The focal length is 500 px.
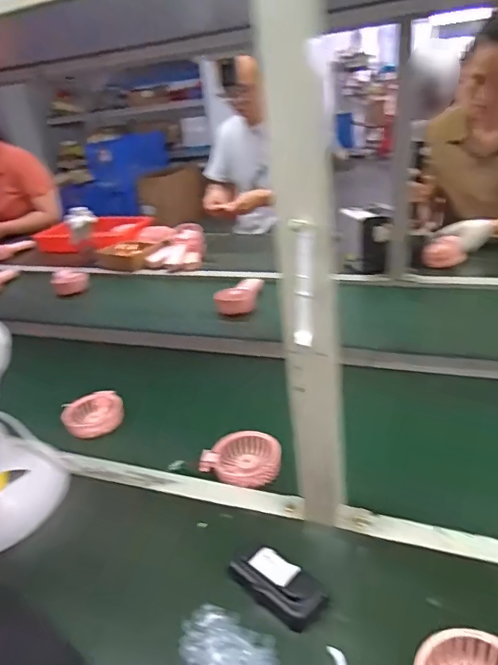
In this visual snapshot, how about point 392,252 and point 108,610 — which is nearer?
point 108,610

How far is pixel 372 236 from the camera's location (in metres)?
1.240

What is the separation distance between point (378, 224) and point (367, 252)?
74 mm

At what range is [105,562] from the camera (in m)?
0.539

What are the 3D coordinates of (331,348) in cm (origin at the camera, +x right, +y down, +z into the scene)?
(8.2, 1.6, 50.0)

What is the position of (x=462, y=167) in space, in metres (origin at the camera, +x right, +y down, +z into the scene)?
(0.601, -0.464, 1.411)

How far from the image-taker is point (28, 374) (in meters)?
0.855

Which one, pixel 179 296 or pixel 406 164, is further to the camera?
pixel 179 296

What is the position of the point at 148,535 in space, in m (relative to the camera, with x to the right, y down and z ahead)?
(-0.114, 0.232, 0.569)

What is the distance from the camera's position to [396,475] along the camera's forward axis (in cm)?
59.1

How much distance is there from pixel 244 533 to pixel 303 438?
0.141 m

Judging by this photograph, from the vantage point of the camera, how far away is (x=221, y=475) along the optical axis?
68.0 centimetres

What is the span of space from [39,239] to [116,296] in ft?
2.027

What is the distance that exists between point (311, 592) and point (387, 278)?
2.888 ft

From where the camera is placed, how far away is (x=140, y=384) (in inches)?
42.97

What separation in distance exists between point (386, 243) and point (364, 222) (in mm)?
73

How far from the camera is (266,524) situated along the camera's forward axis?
0.583 m

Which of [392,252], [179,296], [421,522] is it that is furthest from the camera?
[179,296]

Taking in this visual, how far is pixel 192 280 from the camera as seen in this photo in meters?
1.473

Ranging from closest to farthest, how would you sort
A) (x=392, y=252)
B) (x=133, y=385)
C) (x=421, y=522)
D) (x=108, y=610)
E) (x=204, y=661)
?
(x=204, y=661), (x=108, y=610), (x=421, y=522), (x=133, y=385), (x=392, y=252)

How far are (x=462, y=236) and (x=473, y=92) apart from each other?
356 mm

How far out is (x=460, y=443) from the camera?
58.6 cm

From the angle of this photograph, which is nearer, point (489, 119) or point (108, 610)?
point (108, 610)
